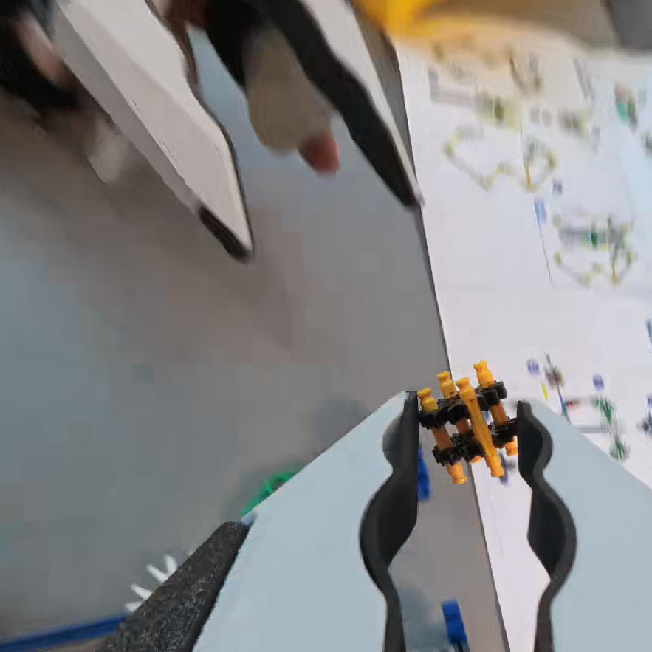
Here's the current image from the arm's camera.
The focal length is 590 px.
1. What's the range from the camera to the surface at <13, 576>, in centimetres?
21.7 centimetres
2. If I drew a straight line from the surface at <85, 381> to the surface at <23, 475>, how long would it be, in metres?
0.040 metres
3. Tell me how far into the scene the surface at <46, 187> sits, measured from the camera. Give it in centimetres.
29.6 centimetres
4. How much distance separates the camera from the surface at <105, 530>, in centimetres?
22.7 centimetres
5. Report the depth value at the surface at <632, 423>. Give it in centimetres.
27.8 centimetres
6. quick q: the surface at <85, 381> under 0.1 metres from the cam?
no
